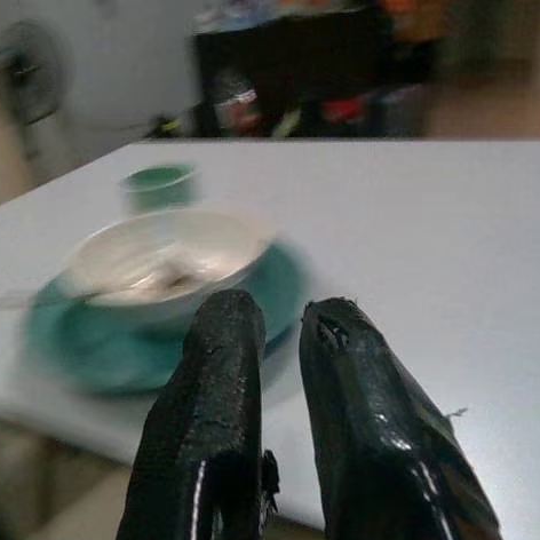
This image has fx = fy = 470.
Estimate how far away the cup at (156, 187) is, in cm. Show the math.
True size ≈ 7.4 cm
Endpoints: (126, 193), (192, 181)
Size in the image = sqrt((192 - 126)^2 + (193 - 181)^2) = 67 px
Distance = focal length * true size / size in the image = 470 * 7.4 / 67 = 51.9 cm
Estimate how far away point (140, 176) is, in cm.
52.3
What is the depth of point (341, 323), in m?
0.076
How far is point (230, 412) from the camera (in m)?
0.062
